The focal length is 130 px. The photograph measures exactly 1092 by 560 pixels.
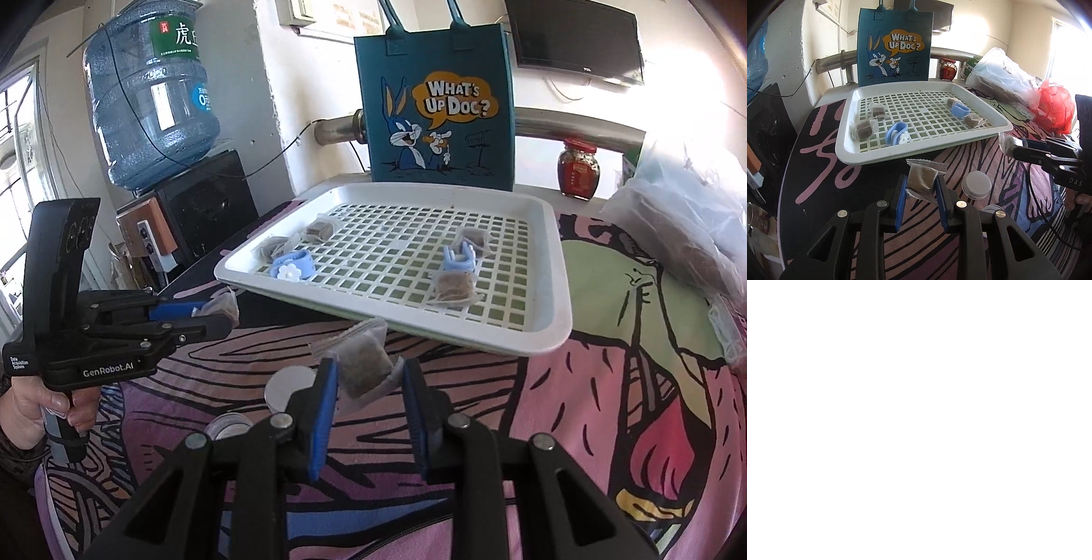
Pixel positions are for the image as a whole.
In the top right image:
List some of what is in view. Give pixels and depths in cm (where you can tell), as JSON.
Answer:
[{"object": "red bag", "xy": [1055, 108]}, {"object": "round metal lid", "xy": [976, 185], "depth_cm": 15.0}, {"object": "red jar", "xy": [947, 70], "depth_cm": 50.2}, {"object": "wrapped brown snack packet", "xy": [922, 180], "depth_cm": 11.3}, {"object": "white grid tray", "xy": [850, 150]}]

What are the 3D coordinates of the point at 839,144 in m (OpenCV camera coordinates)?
(-0.103, 0.001, 0.146)

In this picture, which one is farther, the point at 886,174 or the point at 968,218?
the point at 886,174

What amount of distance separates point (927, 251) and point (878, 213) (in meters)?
0.079

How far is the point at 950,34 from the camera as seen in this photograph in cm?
124.6

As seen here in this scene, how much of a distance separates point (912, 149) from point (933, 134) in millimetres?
75

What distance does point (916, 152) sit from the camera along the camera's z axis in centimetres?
15.2

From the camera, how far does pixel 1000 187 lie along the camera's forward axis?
15.9 cm

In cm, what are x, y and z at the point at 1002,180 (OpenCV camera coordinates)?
(12.4, 5.5, 16.8)

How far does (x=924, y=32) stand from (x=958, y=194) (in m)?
0.487

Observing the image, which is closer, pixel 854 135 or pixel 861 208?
pixel 861 208

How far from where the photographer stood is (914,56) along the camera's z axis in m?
0.392

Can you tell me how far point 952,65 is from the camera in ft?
1.625

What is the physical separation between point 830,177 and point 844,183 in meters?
0.026

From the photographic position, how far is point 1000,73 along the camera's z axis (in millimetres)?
398

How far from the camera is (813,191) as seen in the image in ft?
0.411

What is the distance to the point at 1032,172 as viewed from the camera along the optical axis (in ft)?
0.588
